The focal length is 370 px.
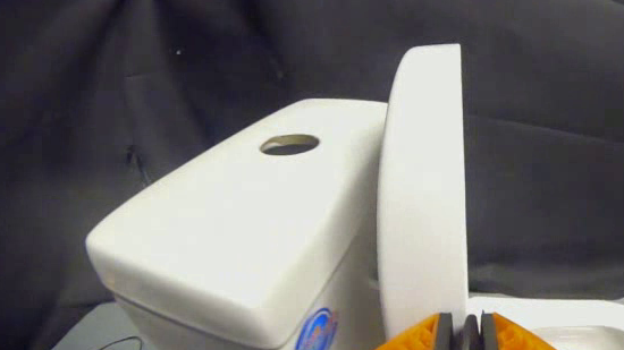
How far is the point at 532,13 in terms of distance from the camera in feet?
1.99

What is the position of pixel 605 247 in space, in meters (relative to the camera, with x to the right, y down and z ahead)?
(0.831, 0.263, 0.818)

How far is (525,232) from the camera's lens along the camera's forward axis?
2.814ft

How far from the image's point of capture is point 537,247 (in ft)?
2.87

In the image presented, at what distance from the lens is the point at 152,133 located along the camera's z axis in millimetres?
1041

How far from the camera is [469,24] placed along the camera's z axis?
662 mm

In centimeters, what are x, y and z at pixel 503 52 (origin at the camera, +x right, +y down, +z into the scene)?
(38.0, -30.3, 66.5)

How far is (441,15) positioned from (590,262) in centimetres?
92.8

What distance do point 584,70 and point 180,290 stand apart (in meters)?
0.85

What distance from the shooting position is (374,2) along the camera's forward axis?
2.311 ft

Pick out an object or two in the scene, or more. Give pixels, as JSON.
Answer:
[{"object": "tank", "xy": [244, 221]}, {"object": "small blue sticker", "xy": [315, 336]}, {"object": "toilet lid", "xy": [423, 188]}, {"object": "bowl", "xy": [607, 348]}]

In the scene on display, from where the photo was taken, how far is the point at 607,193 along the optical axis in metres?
0.73

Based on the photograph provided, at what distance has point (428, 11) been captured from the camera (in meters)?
0.68

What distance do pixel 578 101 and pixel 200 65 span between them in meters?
0.94

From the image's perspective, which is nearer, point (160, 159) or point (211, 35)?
point (211, 35)

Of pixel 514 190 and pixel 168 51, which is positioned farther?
pixel 168 51

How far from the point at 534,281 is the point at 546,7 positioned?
888 mm
